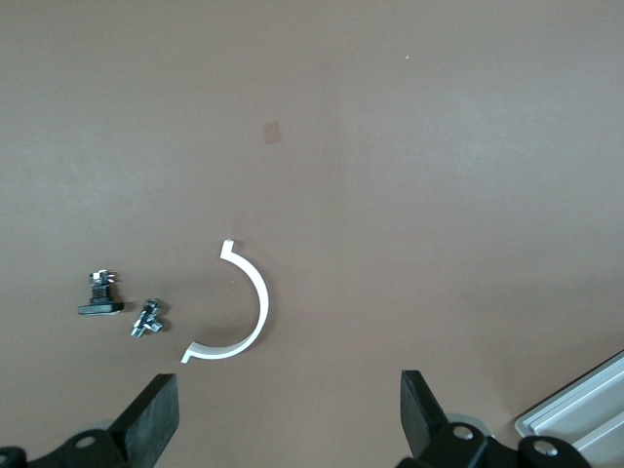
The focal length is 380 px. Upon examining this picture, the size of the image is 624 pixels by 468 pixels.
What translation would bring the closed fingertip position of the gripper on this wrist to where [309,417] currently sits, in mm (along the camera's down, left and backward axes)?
(214, -2, -414)

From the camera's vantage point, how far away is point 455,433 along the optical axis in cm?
10.3

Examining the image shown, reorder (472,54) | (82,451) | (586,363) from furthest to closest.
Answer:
1. (586,363)
2. (472,54)
3. (82,451)

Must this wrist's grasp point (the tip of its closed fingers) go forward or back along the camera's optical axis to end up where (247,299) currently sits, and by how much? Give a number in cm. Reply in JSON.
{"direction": "forward", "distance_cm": 39.6}

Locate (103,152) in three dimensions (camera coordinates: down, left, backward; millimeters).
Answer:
(-124, 306, -543)

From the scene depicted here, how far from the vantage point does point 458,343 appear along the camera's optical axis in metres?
0.56

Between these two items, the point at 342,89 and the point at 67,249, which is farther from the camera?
the point at 67,249

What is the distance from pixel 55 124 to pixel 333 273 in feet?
1.50

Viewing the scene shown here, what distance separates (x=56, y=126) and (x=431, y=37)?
1.792ft

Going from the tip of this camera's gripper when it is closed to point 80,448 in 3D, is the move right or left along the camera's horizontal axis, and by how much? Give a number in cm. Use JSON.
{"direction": "left", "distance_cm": 5.3}

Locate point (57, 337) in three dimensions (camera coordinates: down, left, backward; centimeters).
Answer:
(15.3, 39.6, -57.4)

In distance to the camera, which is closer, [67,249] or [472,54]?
[472,54]

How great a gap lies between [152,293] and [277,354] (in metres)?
0.21

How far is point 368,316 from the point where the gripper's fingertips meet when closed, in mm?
407

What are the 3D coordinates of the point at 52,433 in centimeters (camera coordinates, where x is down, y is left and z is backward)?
(30.8, 41.5, -59.2)

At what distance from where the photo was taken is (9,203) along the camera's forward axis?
554 mm

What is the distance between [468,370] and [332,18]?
54.2 cm

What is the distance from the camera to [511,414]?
56.9 cm

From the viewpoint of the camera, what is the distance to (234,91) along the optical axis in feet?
1.74

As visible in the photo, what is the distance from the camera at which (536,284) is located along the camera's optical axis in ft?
1.79

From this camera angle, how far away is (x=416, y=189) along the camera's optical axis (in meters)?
0.54

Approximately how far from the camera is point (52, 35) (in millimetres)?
528

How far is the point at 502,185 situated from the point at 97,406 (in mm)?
694

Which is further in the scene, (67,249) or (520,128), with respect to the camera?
(67,249)

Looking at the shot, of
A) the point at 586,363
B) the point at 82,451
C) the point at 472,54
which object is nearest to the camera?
the point at 82,451

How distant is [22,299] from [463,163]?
26.94 inches

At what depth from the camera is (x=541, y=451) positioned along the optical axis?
0.304 ft
